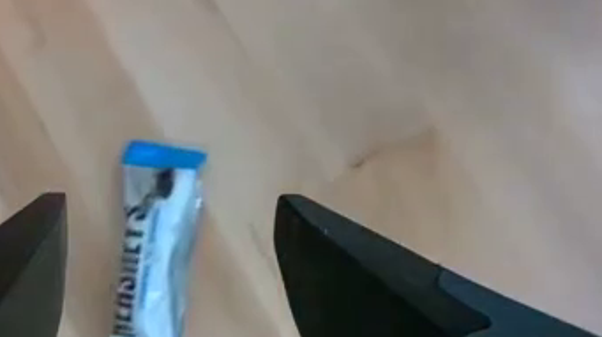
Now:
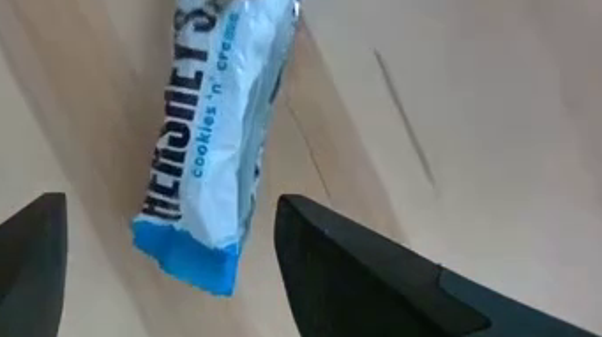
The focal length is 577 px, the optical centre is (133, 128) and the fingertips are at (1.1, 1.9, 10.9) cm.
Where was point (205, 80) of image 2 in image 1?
[142, 249]
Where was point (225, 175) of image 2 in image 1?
[160, 306]
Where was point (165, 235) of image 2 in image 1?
out of view
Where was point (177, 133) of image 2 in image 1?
[129, 282]
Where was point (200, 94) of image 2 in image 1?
[140, 258]
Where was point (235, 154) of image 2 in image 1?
[164, 294]
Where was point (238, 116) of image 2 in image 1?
[163, 270]
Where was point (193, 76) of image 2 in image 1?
[135, 247]
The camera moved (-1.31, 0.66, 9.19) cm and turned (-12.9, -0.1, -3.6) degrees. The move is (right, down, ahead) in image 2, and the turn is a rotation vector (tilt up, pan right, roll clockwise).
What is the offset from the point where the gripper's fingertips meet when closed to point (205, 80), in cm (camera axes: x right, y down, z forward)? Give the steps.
Match in image 1: (142, 249)
Lens distortion: small
Corrected for the turn = (142, 249) rotated by (12.9, 0.1, 3.6) degrees = (139, 118)
Disparity in x = 139 - 205 = -66 px
Pixels from centre = 139 - 133 = 6 px
Depth = (focal length * move right - pixels from centre * move ahead) / disparity = (577 * (-1.31) - 6 * 9.19) / (-66) = (-755.87 - 55.14) / (-66) = -811.01 / (-66) = 12.3 cm
Right of the camera = (x - centre x) * depth / focal length = (205 - 133) * 12.3 / 577 = 1.5 cm
Down from the camera = (y - centre y) * depth / focal length = (80 - 128) * 12.3 / 577 = -1.0 cm
From the fingertips = (right, down, depth) - fingertips = (1.5, -1.0, 12.3) - (1.1, 1.9, 10.9) = (0.4, -2.9, 1.4) cm
Between the fingers? no
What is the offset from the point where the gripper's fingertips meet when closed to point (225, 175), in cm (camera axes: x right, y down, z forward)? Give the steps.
Match in image 1: (160, 306)
Lens distortion: small
Corrected for the turn = (160, 306) rotated by (12.9, 0.1, 3.6) degrees = (153, 172)
Disparity in x = 153 - 225 = -72 px
Pixels from centre = 153 - 133 = 20 px
Depth = (focal length * move right - pixels from centre * move ahead) / disparity = (577 * (-1.31) - 20 * 9.19) / (-72) = (-755.87 - 183.8) / (-72) = -939.67 / (-72) = 13.1 cm
Right of the camera = (x - centre x) * depth / focal length = (225 - 133) * 13.1 / 577 = 2.1 cm
Down from the camera = (y - centre y) * depth / focal length = (175 - 128) * 13.1 / 577 = 1.1 cm
From the fingertips = (right, down, depth) - fingertips = (2.1, 1.1, 13.1) - (1.1, 1.9, 10.9) = (1.0, -0.8, 2.2) cm
Between the fingers? no
